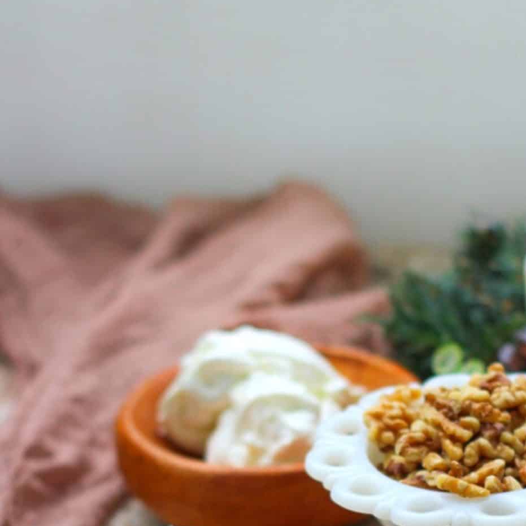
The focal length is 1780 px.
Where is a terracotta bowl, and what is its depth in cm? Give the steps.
Location: (234, 486)
Opposite edges: (128, 482), (414, 378)
Size in the image = sqrt((414 - 128)**2 + (482 - 378)**2) = 304 px
Physical size ~ 16.5 cm
Depth = focal length * physical size / size in the image = 1780 * 16.5 / 304 = 96.6 cm
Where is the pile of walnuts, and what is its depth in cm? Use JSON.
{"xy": [473, 435], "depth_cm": 82.2}
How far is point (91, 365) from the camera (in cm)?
115.8
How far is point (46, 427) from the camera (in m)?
1.068
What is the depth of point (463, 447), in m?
0.817
